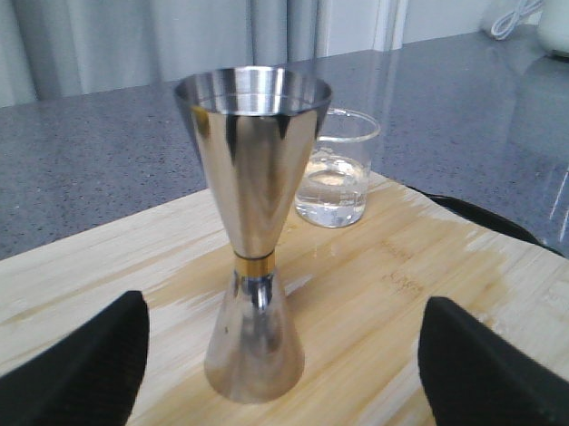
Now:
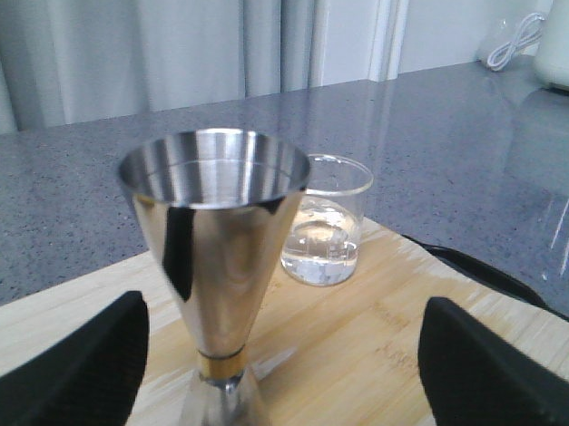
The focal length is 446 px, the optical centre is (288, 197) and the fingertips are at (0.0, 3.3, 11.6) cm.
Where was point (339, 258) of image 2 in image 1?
[349, 204]
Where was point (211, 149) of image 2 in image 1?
[247, 84]
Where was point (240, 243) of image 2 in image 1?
[272, 149]
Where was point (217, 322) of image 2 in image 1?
[254, 222]
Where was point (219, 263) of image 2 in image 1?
[256, 165]
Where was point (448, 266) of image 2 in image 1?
[449, 210]
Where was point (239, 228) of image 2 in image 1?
[272, 136]
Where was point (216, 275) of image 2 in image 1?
[254, 176]
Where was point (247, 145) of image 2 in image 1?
[276, 80]
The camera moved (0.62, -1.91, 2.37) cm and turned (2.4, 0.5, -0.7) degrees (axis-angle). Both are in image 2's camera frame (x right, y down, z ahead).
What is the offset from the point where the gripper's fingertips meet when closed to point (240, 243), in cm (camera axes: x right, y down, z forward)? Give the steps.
Match in image 1: (272, 149)
Lens distortion: small
With the camera's turn undone = (272, 149) rotated by (-2.4, -0.5, 0.7) degrees = (269, 168)
Parallax in y = 168 - 243 = -75 px
Pixels from centre = 168 - 197 = -29 px
Depth = (focal length * move down - pixels from centre * move ahead) / parallax = (446 * (-1.91) - (-29) * 2.37) / (-75) = (-851.86 - (-68.73)) / (-75) = -783.13 / (-75) = 10.4 cm
Right of the camera = (x - centre x) * depth / focal length = (240 - 288) * 10.4 / 446 = -1.1 cm
Down from the camera = (y - centre y) * depth / focal length = (243 - 197) * 10.4 / 446 = 1.1 cm
Offset = (right, down, depth) - fingertips = (-1.1, 1.1, 10.4) - (0.0, 3.3, 11.6) = (-1.1, -2.2, -1.2) cm
Between the fingers? no
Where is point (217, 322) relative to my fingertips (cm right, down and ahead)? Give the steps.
Match in image 1: (254, 222)
Lens distortion: small
With the camera's turn undone = (254, 222) rotated by (-2.4, -0.5, 0.7) degrees = (250, 240)
Parallax in y = 240 - 322 = -82 px
Pixels from centre = 240 - 197 = 43 px
Depth = (focal length * move down - pixels from centre * move ahead) / parallax = (446 * (-1.91) - 43 * 2.37) / (-82) = (-851.86 - 101.91) / (-82) = -953.77 / (-82) = 11.6 cm
Right of the camera = (x - centre x) * depth / focal length = (217 - 288) * 11.6 / 446 = -1.8 cm
Down from the camera = (y - centre y) * depth / focal length = (322 - 197) * 11.6 / 446 = 3.3 cm
Offset = (right, down, depth) - fingertips = (-1.8, 3.3, 11.6) - (0.0, 3.3, 11.6) = (-1.8, 0.0, 0.0) cm
Between the fingers? yes
